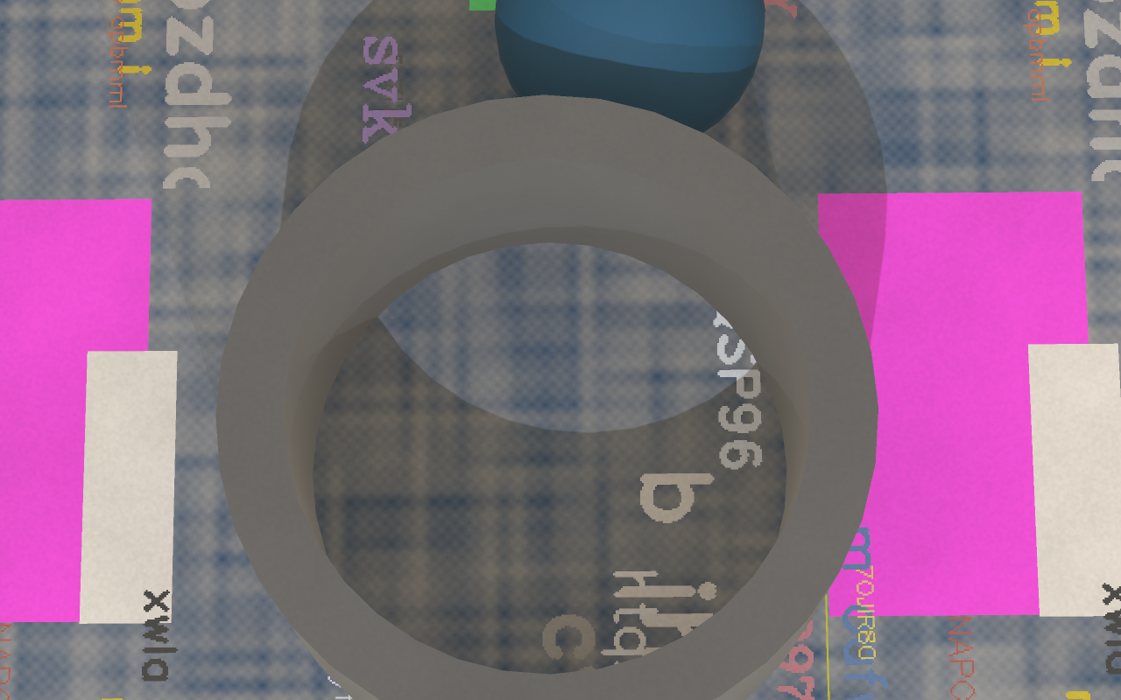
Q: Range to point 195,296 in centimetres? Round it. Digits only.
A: 48
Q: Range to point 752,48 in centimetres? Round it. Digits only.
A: 46
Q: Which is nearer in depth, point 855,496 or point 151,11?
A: point 855,496
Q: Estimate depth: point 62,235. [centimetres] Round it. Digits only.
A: 48
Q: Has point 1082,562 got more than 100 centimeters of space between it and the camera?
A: No
